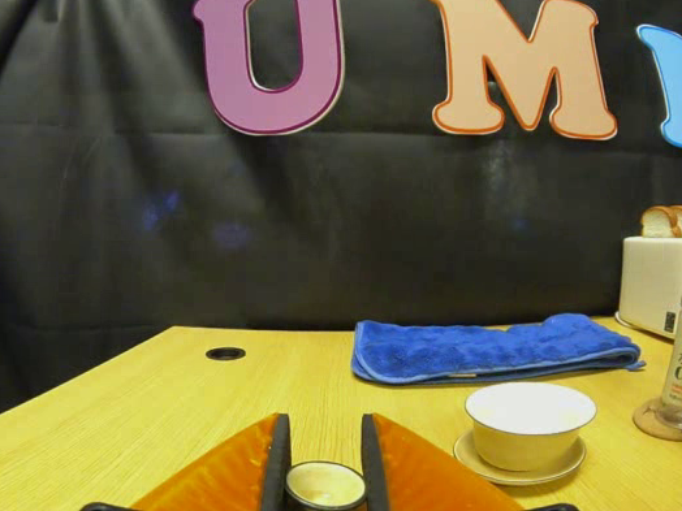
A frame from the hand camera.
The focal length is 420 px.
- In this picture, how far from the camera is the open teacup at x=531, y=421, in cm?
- ~20.9 centimetres.
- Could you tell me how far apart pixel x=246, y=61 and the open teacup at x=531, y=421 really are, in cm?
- ~61.5 centimetres.
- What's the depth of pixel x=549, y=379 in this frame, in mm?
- ~395 millimetres.
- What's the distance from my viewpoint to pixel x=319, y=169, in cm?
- ~60.0 centimetres.
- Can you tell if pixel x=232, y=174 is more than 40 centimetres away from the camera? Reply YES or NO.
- YES.
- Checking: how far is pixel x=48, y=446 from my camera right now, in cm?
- ~22.0 centimetres.
